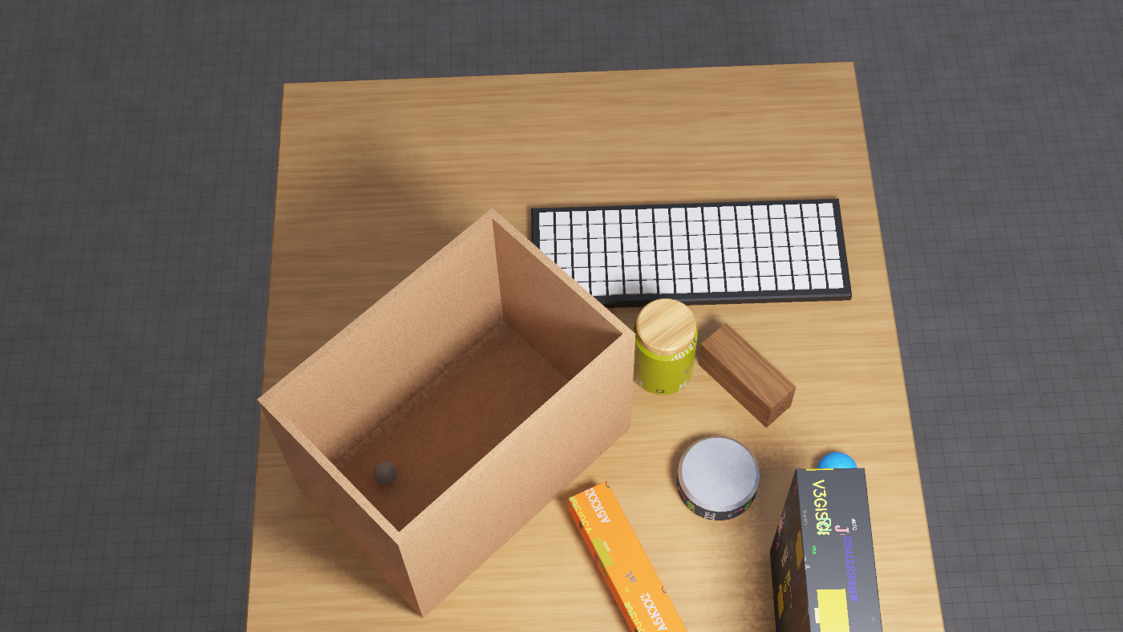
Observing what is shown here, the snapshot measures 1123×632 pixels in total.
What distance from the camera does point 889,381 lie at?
1623mm

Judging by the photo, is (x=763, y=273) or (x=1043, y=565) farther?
(x=1043, y=565)

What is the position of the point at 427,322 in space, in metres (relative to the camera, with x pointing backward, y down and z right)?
(-1.522, 0.007, -0.138)

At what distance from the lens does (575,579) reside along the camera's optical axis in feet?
4.996

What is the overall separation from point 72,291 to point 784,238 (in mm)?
1569

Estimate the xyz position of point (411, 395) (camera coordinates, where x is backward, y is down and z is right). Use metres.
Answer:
(-1.613, 0.086, -0.163)

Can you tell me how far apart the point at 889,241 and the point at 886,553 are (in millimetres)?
1326

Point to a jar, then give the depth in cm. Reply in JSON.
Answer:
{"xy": [664, 346], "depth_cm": 152.7}

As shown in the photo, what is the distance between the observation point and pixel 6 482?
2569 millimetres

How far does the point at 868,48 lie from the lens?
9.785 feet

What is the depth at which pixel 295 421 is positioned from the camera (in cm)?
145.1

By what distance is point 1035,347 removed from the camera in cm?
265.6

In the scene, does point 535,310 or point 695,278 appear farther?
point 695,278

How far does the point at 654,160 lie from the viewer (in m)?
1.768

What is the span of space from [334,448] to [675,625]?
400 mm

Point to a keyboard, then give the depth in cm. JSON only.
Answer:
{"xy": [700, 251], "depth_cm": 168.6}

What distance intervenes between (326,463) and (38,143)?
1821mm

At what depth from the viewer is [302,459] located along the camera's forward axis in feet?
4.633

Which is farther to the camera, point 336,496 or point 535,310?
point 535,310
